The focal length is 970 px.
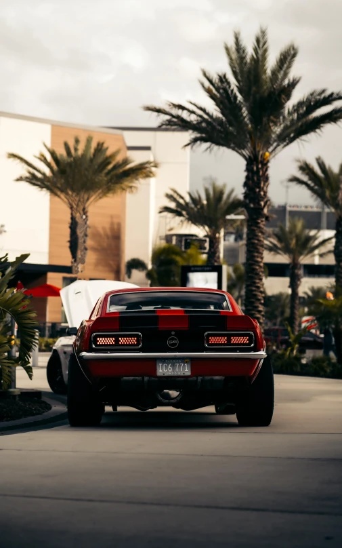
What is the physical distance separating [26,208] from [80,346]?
49406mm

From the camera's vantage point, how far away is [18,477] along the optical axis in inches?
282

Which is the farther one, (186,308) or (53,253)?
(53,253)

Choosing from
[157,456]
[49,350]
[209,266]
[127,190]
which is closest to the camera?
[157,456]

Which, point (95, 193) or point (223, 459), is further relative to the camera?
point (95, 193)

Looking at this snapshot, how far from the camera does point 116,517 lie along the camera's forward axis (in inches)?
226

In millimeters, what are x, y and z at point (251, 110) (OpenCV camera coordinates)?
(2441, -4954, 29484)

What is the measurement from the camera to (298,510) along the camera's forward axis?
600 cm

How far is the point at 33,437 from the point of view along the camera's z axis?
9.87 metres

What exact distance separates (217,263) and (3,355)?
3930 centimetres

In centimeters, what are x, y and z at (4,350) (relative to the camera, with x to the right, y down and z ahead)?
(-204, 94, 1189)

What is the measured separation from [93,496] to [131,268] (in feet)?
213

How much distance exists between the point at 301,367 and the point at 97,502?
2034cm

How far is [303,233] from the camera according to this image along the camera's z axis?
198 feet

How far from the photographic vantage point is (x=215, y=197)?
2055 inches

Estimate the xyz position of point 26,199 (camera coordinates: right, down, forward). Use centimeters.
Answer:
(-876, -448, 5884)

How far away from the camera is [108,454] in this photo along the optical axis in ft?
27.8

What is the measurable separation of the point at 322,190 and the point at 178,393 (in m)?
33.4

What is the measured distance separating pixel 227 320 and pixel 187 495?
3826 millimetres

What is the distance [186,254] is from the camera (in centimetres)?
5662

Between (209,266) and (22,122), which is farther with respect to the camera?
(22,122)

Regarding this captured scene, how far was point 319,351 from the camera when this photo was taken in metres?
40.3

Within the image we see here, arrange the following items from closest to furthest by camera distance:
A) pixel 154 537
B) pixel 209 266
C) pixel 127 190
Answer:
pixel 154 537 < pixel 209 266 < pixel 127 190
